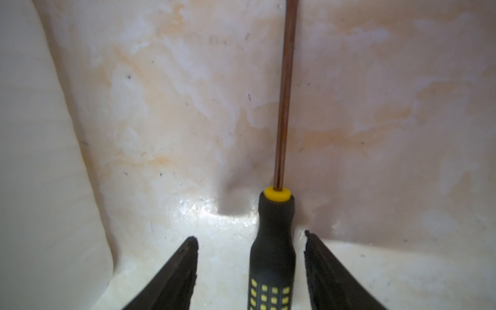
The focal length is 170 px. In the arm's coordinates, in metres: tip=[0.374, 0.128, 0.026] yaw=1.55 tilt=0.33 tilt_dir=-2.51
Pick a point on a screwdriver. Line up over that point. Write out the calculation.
Screwdriver: pixel (271, 254)
Going straight down, the gripper lands at: (256, 254)
Error right in the image ≈ 0.009 m
Error up in the image ≈ 0.007 m
Image right, in the arm's axes = (cos(yaw), sin(yaw)) = (cos(1.55), sin(1.55)) = (0.021, 1.000)
Image up, in the arm's axes = (-sin(yaw), cos(yaw)) = (-1.000, 0.021)
Move = error right · image right + error up · image up = 0.009 · (0.021, 1.000) + 0.007 · (-1.000, 0.021) = (-0.007, 0.009) m
Target = tip + move = (0.374, 0.128) + (-0.007, 0.009) = (0.367, 0.137) m
Length of the move = √((-0.007)² + 0.009²) = 0.011 m
Lined up to begin with (within 0.02 m)? 0.011 < 0.02, so yes
